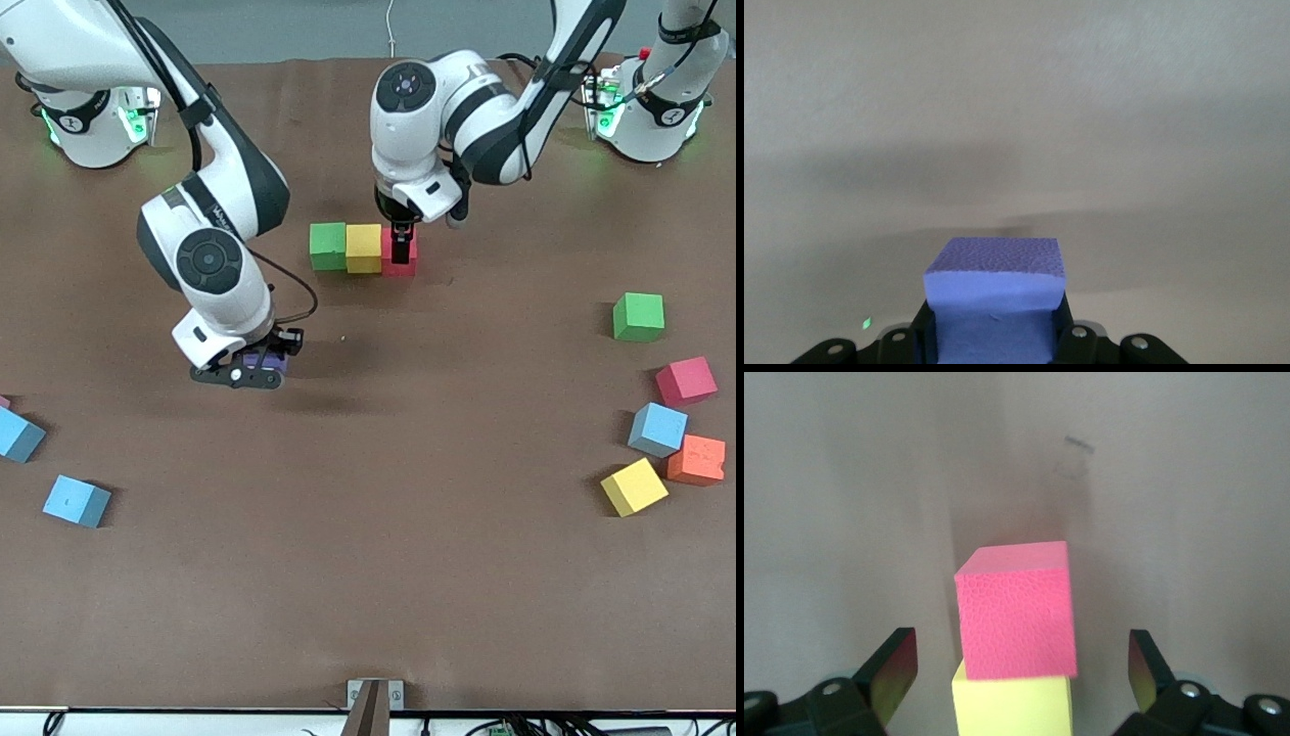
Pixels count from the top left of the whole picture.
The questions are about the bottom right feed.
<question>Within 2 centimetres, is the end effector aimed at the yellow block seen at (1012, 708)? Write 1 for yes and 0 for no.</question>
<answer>0</answer>
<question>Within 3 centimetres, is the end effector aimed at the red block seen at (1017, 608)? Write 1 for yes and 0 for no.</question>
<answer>1</answer>
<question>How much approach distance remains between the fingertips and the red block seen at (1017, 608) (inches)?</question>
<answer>Approximately 0.7 inches.</answer>
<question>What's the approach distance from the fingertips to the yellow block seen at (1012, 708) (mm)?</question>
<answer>Approximately 24 millimetres.</answer>
